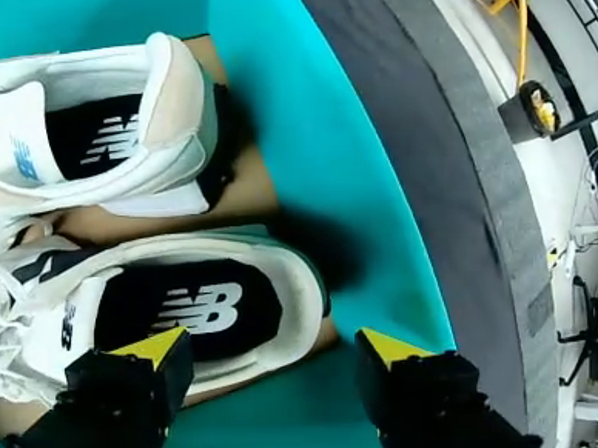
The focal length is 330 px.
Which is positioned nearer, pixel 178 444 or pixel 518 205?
pixel 178 444

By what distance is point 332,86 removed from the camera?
120mm

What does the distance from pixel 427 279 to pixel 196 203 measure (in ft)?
0.497

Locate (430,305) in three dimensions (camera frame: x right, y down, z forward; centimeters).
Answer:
(5.2, 3.2, 11.7)

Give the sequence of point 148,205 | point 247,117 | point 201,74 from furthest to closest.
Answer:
point 247,117
point 148,205
point 201,74

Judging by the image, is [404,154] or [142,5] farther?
[404,154]

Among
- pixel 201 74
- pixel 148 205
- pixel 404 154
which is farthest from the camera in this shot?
pixel 404 154

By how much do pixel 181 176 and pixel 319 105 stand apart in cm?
8.0

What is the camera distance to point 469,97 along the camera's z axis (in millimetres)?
318

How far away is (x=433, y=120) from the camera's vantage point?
0.296 m

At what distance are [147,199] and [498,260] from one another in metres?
0.337

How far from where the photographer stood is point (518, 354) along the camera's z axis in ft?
0.993

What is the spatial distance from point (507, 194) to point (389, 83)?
0.187 meters

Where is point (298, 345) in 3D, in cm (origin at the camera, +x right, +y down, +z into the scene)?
(0.0, 4.7, 11.8)

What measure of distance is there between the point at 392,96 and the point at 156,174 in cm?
23.6

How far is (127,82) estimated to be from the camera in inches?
6.29

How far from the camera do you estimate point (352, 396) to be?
156 millimetres

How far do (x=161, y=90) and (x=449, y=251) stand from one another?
27.3 cm

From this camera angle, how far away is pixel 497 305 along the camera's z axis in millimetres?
295

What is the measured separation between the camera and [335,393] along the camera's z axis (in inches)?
6.53

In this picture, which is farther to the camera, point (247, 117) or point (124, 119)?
point (247, 117)

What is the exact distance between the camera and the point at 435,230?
28.1 centimetres

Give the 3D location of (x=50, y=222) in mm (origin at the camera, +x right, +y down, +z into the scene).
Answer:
(-186, 1, 191)
